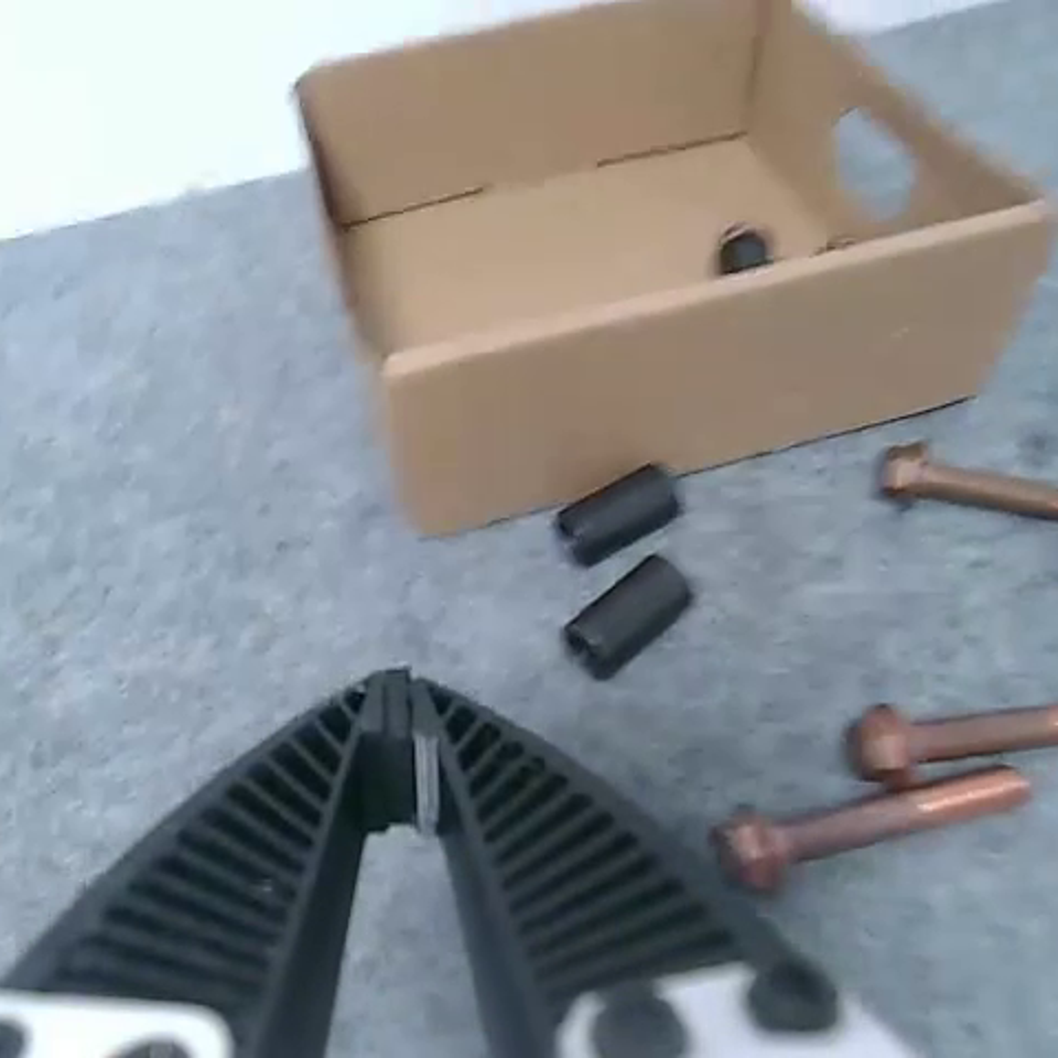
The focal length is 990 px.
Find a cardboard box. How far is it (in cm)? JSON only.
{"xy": [534, 181], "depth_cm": 42.6}
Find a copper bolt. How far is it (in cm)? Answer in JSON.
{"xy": [911, 474], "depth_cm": 28.5}
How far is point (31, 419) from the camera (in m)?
0.357
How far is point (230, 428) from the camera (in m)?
0.345
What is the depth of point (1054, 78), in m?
0.450
